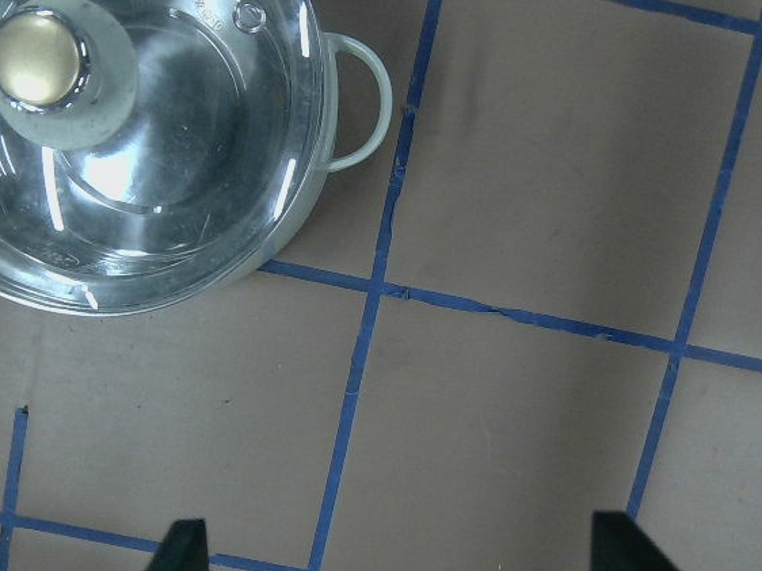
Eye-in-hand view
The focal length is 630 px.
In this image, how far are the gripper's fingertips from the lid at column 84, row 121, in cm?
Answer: 22.9 cm
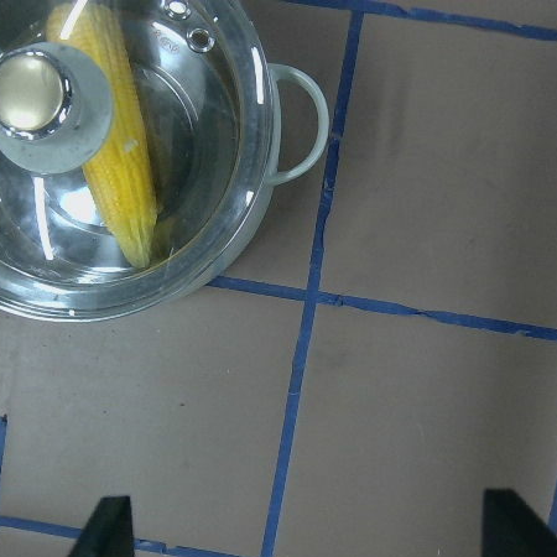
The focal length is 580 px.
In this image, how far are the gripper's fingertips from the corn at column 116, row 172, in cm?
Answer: 29.2 cm
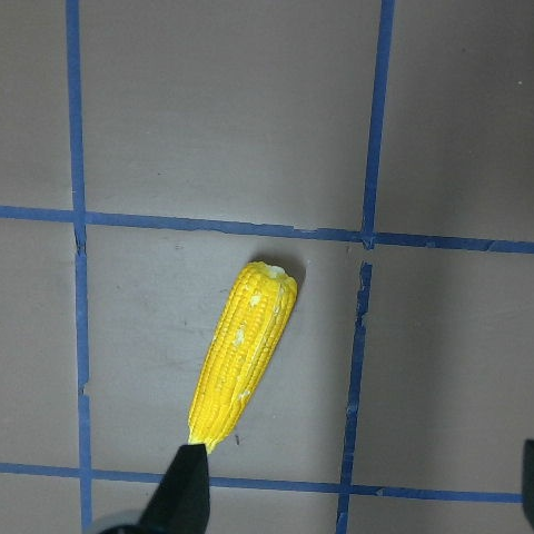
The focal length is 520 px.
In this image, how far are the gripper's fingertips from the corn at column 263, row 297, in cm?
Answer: 24.3 cm
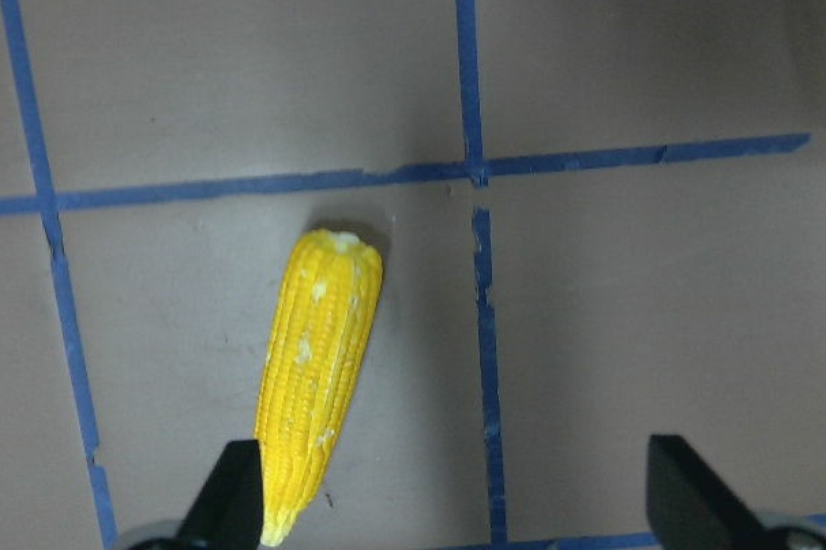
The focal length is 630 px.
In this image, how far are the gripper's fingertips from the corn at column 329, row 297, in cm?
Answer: 16.3 cm
